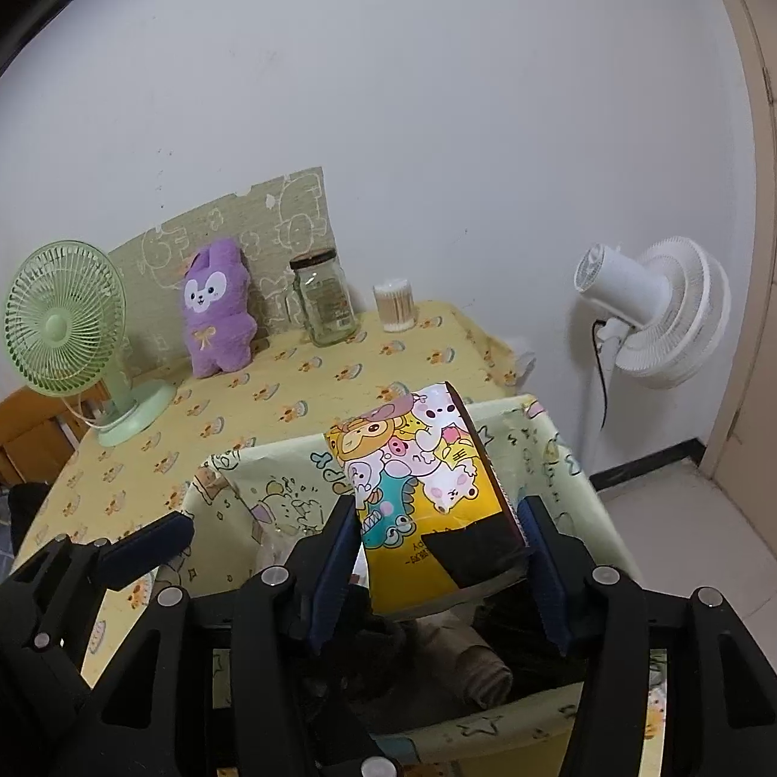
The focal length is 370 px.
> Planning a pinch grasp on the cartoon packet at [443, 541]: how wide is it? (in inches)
1.7 inches.
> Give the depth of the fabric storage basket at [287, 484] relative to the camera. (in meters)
0.194 meters.
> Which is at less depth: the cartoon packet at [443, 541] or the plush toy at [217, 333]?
The cartoon packet.
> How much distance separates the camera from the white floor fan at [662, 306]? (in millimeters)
517 millimeters.
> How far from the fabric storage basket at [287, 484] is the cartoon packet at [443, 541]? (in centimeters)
13.1 centimeters.
